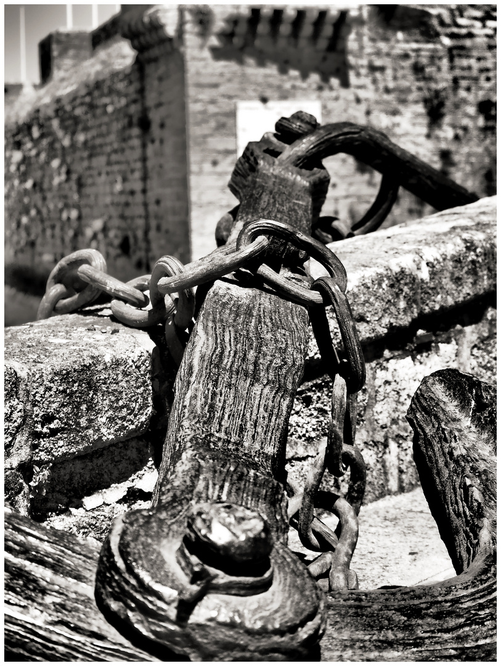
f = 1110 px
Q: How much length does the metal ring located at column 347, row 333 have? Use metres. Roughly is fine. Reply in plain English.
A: I'd put the metal ring located at column 347, row 333 at 0.2 m.
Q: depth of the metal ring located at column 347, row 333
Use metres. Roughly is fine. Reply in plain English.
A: Roughly 2.2 m.
